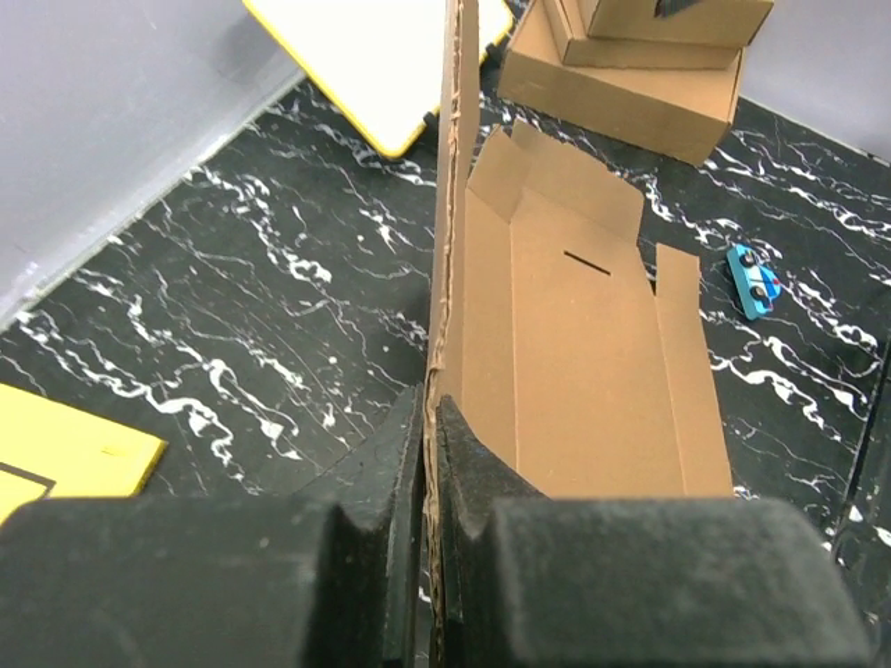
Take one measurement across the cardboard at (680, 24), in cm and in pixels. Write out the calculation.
True size ≈ 18.8 cm
Endpoints: (584, 24), (762, 24)
Size in pixels = 762 - 584 = 178 px
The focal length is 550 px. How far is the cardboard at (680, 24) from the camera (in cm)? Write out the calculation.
Depth = focal length · true size / size in pixels = 550 · 18.8 / 178 = 58.1 cm
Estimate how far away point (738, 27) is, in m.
0.57
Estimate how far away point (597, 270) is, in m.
0.51
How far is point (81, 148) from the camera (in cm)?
48.4
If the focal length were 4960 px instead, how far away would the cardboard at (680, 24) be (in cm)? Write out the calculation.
Depth = focal length · true size / size in pixels = 4960 · 18.8 / 178 = 523.9 cm
